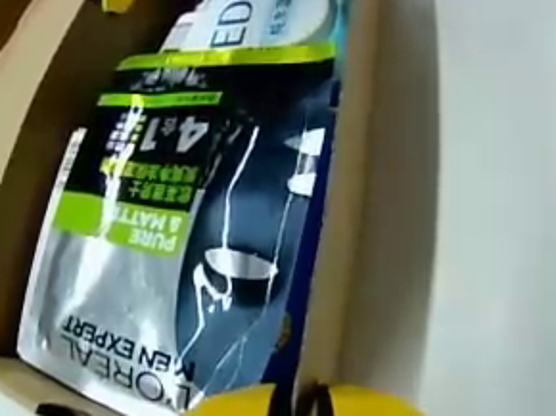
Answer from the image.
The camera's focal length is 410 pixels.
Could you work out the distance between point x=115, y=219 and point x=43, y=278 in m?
0.049 metres

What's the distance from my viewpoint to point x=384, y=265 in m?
0.186 metres

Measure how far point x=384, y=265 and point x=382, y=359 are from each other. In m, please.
0.045 metres

